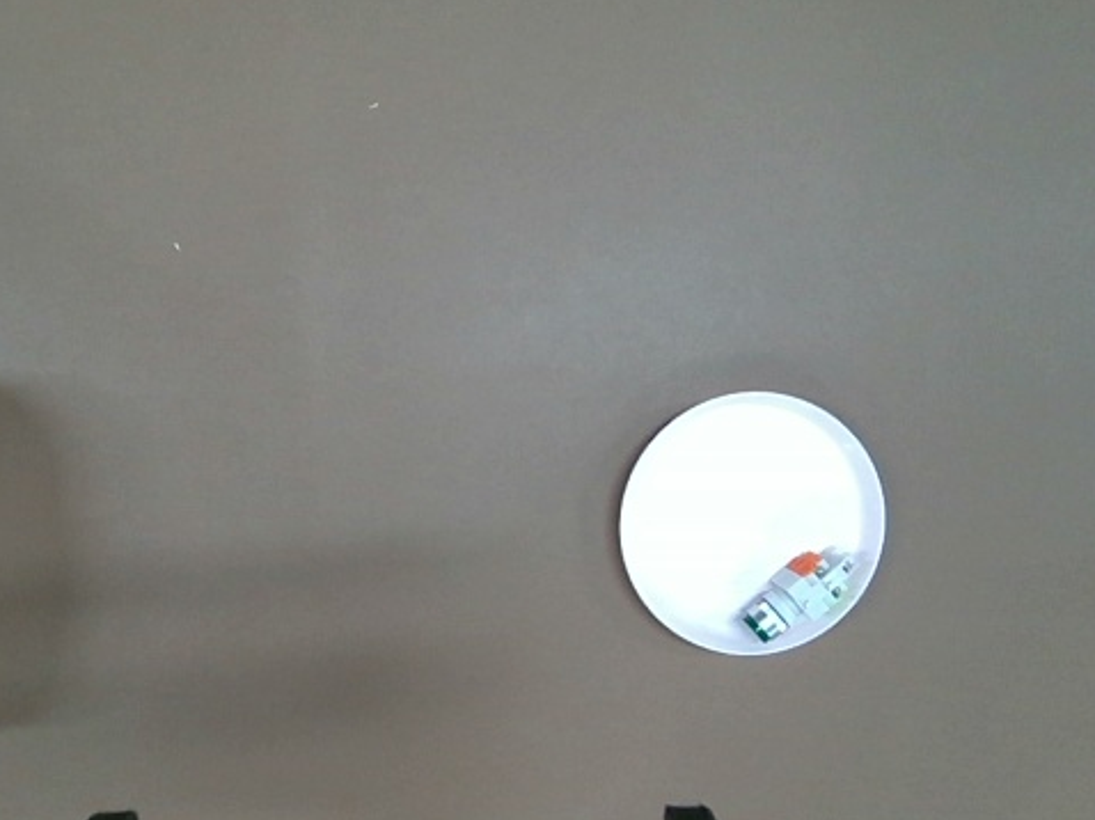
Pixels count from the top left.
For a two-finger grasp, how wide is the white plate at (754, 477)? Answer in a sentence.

The true width of the white plate at (754, 477) is 187 mm.

